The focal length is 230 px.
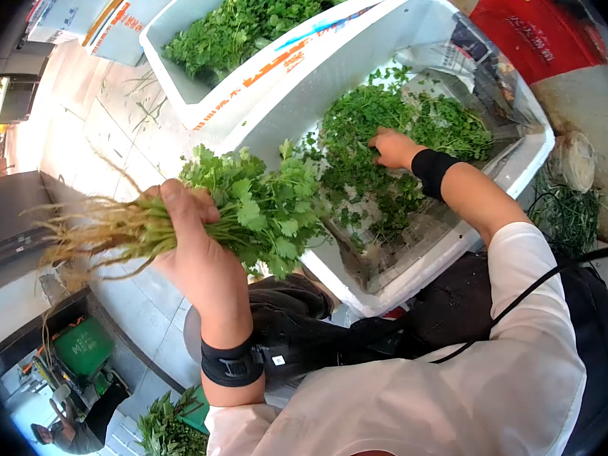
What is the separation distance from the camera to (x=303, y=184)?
26.3cm

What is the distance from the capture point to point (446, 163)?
1.040 feet

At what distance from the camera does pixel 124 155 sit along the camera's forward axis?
28.69 inches

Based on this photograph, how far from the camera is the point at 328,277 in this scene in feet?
1.33

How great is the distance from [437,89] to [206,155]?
646 mm

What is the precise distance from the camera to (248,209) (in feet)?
0.69

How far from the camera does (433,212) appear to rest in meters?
0.50

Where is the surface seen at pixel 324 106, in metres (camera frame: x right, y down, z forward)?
(0.051, -0.309, 0.538)

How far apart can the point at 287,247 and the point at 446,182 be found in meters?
0.25

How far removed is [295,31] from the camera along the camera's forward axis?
30.9cm

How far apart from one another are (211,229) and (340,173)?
1.569 feet

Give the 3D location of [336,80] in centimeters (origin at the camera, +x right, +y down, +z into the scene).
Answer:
(6.5, -31.2, 41.8)

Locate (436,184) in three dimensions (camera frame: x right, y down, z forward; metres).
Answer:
(0.209, -0.070, 0.324)

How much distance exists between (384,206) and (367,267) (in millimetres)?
179

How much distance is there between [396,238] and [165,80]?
0.68m

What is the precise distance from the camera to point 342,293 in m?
0.41

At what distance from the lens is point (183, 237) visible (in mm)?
157
